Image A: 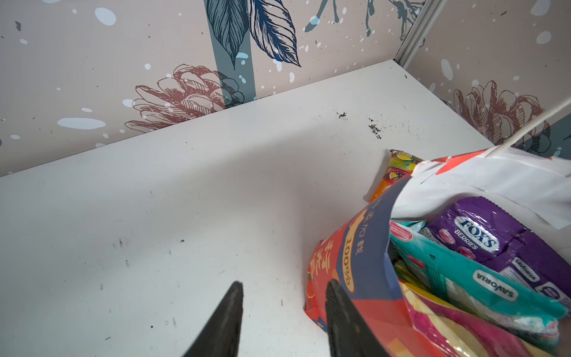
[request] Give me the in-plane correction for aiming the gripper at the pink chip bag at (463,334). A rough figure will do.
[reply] Right: 0.12 m, down: 0.06 m.
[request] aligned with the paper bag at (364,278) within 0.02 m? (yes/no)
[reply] No.
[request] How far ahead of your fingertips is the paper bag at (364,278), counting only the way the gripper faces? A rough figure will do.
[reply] Roughly 0.02 m.
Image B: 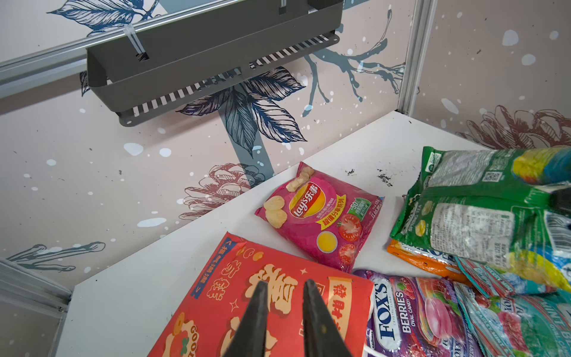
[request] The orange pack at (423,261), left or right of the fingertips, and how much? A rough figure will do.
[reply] Right: 0.26 m.
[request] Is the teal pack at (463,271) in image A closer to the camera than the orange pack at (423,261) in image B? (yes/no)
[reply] Yes.
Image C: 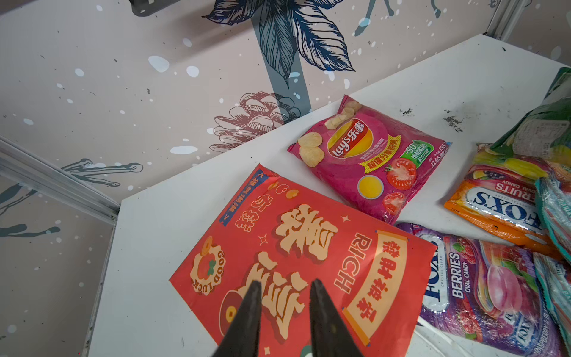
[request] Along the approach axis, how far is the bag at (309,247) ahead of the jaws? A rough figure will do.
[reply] Roughly 0.11 m.
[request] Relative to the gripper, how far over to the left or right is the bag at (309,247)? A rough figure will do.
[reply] Right: 0.03 m.
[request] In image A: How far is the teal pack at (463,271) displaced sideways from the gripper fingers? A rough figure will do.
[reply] Right: 0.15 m.
